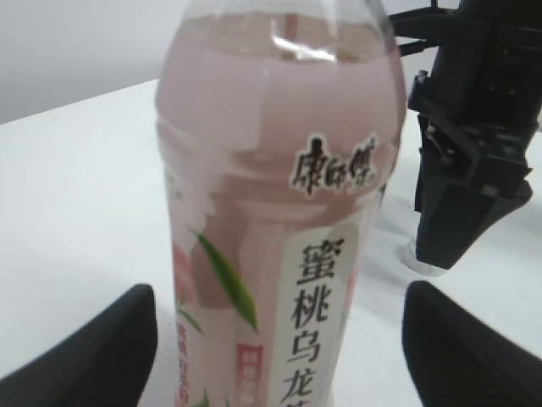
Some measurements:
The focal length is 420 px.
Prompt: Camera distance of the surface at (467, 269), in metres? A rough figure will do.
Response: 0.28 m

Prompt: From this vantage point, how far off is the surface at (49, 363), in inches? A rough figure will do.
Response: 3 in

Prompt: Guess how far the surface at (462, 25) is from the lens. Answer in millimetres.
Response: 196 mm

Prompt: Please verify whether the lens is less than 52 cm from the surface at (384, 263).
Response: Yes

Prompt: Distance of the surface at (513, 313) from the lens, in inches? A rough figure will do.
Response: 10 in

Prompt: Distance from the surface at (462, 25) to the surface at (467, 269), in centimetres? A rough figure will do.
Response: 16 cm

